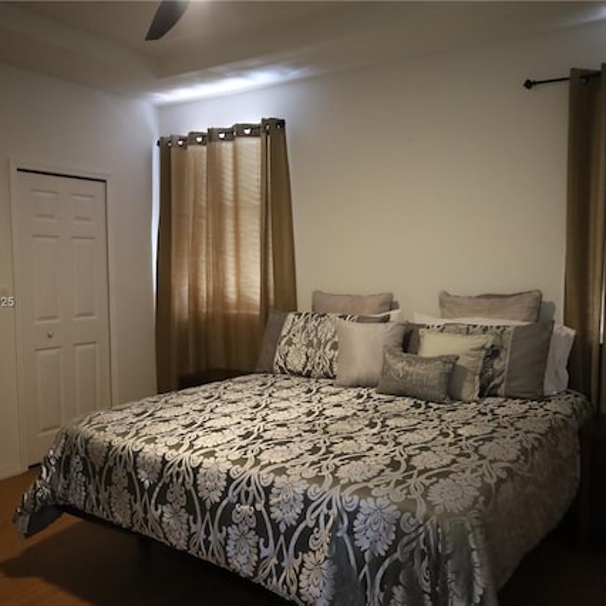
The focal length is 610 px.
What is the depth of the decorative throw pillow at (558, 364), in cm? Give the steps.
Opposite edges: (562, 323), (551, 395)
True size ≈ 34.9 cm
Size in pixels = √((562 - 551)² + (395 - 323)²) = 73 px
Depth = focal length · true size / size in pixels = 610 · 34.9 / 73 = 291.6 cm
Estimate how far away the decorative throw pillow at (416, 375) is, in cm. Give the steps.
Opposite edges: (381, 369), (451, 381)
True size ≈ 32.7 cm
Size in pixels = √((451 - 381)² + (381 - 369)²) = 71 px
Depth = focal length · true size / size in pixels = 610 · 32.7 / 71 = 280.9 cm
